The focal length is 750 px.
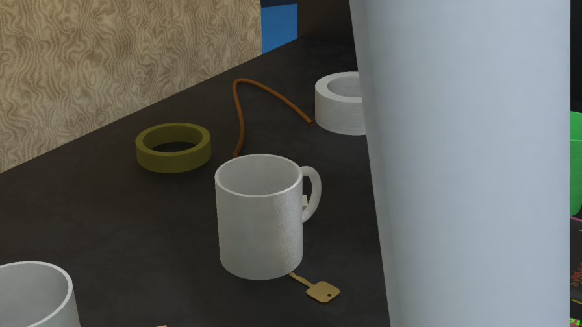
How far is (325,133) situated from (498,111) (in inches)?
31.34

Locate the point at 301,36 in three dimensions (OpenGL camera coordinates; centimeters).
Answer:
(1.8, 23.0, -136.2)

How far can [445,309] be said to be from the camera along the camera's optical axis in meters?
0.254

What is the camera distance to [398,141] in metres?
0.235

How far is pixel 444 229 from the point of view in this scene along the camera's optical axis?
0.239 metres

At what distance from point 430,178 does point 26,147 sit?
95.3 cm

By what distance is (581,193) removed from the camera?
0.813 metres

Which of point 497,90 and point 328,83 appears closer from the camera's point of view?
point 497,90

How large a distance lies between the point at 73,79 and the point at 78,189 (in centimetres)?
28.5

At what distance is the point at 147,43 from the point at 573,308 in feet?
2.631

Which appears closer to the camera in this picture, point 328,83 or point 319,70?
point 328,83

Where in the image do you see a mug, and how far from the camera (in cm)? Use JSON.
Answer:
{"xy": [262, 220], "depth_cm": 69.9}

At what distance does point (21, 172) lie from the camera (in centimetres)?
92.7

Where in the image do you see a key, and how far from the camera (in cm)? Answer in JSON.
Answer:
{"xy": [318, 290], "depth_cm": 71.2}

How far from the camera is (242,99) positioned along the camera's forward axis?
1.116m

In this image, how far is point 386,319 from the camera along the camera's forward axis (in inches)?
26.74

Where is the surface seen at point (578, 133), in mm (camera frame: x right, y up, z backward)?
(319, 34, -833)

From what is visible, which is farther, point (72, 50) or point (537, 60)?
point (72, 50)

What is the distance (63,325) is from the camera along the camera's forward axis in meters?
0.551
